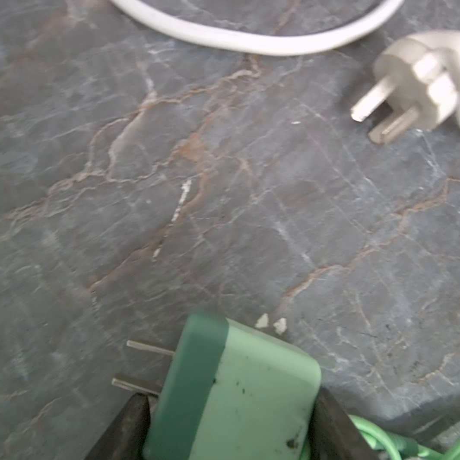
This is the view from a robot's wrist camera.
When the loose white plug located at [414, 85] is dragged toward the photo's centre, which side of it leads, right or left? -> left
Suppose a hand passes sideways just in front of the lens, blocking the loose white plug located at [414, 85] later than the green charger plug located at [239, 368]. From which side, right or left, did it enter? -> left
